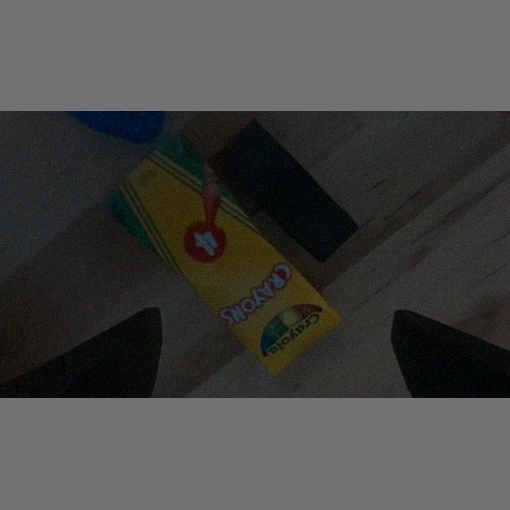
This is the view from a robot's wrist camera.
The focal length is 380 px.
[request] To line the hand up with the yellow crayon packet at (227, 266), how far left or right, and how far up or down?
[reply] 1.5 cm to the left and 0.7 cm up.
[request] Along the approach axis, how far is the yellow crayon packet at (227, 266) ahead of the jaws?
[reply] Approximately 3.1 cm.
